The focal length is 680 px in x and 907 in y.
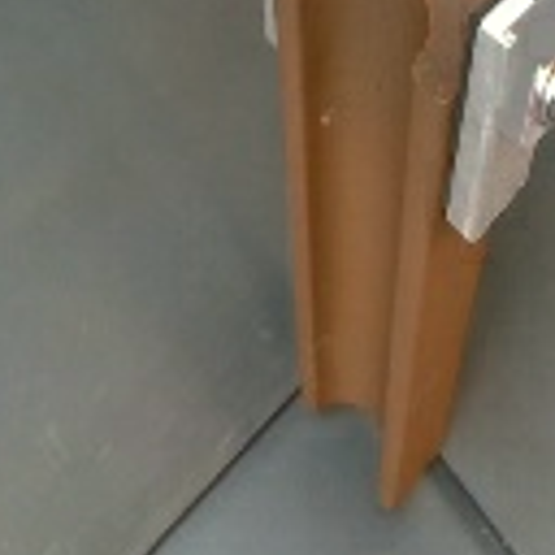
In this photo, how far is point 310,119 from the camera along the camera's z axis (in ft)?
0.52

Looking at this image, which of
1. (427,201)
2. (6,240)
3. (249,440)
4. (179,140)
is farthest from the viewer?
(249,440)

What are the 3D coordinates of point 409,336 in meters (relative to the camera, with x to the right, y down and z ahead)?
(0.032, 0.011, 0.162)

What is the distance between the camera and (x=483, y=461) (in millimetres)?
244

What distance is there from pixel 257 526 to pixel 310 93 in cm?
14.8

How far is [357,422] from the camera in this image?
0.27m

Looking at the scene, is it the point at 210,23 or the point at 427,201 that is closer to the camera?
the point at 427,201

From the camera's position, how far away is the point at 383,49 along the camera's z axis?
143 millimetres

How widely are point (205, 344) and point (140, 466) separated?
0.127ft

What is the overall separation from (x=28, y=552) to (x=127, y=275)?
0.07 meters

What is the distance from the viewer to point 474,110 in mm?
107

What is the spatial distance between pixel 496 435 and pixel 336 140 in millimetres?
120

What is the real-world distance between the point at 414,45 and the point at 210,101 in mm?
120

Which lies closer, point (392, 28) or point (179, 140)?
point (392, 28)

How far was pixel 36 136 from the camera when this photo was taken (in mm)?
219

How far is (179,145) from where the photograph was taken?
23.9cm

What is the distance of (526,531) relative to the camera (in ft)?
0.77

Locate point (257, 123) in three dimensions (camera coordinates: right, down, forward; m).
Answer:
(-0.007, -0.043, 0.251)

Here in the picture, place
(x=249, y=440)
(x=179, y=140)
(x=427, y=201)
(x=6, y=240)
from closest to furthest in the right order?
(x=427, y=201) → (x=6, y=240) → (x=179, y=140) → (x=249, y=440)

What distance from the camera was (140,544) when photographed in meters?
0.25

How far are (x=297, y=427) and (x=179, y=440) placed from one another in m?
0.05

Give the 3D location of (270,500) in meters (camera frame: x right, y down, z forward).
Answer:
(-0.002, 0.064, 0.264)

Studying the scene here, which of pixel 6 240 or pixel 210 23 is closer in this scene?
pixel 6 240
